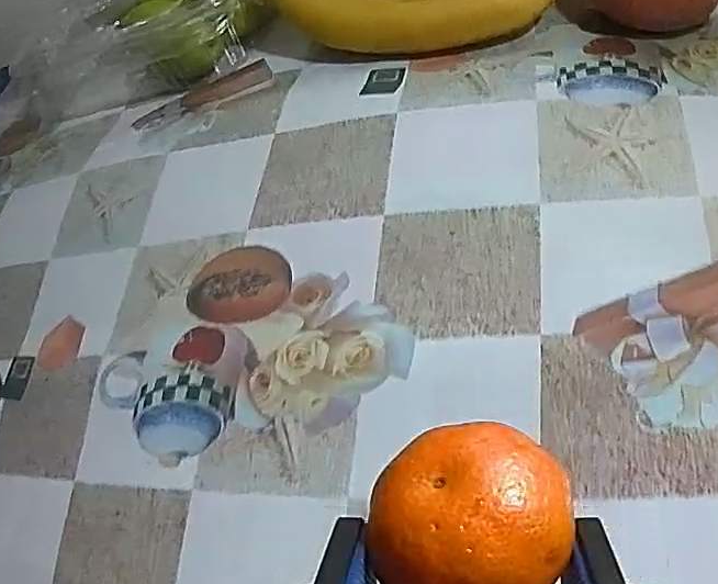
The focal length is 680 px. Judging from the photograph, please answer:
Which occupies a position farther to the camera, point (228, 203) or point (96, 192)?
point (96, 192)

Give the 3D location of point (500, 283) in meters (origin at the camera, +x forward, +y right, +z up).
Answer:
(0.254, 0.054, 0.003)

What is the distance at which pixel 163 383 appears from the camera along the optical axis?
0.284 metres

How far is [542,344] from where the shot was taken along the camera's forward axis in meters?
0.235

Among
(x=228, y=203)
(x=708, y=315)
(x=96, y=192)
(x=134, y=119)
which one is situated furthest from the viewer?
(x=134, y=119)

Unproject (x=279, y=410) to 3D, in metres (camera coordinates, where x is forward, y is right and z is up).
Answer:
(0.257, -0.031, -0.045)

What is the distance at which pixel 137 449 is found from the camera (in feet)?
0.888

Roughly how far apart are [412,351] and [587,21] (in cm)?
21.2

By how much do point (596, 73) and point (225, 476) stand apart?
0.246 metres

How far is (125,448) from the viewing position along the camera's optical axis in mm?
273

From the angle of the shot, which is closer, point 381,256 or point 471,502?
point 471,502

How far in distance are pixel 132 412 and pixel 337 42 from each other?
21.9cm

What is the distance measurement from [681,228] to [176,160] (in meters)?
0.261

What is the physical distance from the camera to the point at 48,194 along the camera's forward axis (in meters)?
0.390

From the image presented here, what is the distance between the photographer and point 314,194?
31.1 cm

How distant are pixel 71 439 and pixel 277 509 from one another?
116mm

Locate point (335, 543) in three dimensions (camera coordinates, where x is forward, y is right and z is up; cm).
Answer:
(10.8, -0.5, -4.2)

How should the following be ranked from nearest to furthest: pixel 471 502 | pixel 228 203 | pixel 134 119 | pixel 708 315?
1. pixel 471 502
2. pixel 708 315
3. pixel 228 203
4. pixel 134 119

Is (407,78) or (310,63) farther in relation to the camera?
(310,63)

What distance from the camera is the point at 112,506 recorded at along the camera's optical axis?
25.9 centimetres

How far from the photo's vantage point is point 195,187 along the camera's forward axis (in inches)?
13.52

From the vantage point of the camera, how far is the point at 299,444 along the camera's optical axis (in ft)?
0.808

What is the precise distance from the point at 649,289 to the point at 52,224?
0.325 meters
